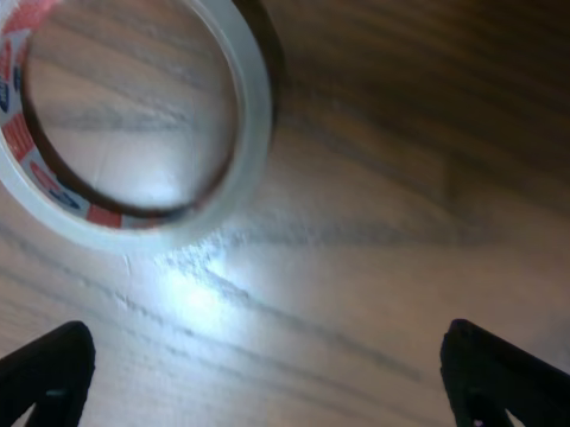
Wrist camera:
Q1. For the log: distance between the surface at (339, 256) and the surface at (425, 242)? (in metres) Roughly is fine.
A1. 0.03 metres.

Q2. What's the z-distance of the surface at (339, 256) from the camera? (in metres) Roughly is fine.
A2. 0.14 metres.

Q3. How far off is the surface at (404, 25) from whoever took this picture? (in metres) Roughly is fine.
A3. 0.11 metres.

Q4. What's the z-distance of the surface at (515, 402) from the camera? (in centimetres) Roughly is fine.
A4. 7 centimetres.

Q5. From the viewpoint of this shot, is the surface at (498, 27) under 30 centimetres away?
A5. Yes.

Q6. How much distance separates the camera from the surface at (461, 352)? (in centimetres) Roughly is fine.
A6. 9 centimetres.

